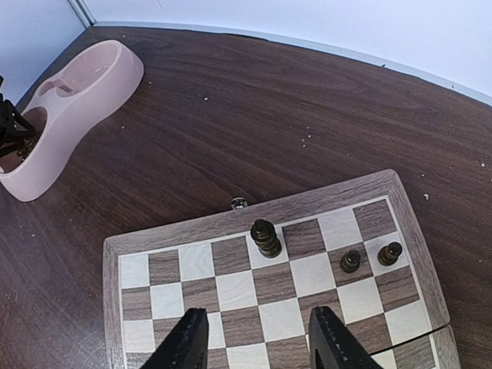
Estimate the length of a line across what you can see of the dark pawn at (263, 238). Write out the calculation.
Real size ≈ 1.5 cm
Endpoints: (256, 244), (275, 232)
Size in the image = √((275 - 256)² + (244 - 232)²) = 22 px
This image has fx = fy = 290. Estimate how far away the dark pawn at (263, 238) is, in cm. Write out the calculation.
Depth = focal length · real size / size in the image = 290 · 1.5 / 22 = 19.8 cm
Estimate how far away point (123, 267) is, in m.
0.239
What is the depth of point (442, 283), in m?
0.201
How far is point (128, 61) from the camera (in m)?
0.392
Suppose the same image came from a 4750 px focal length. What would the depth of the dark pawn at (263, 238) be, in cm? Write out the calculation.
Depth = focal length · real size / size in the image = 4750 · 1.5 / 22 = 323.9 cm
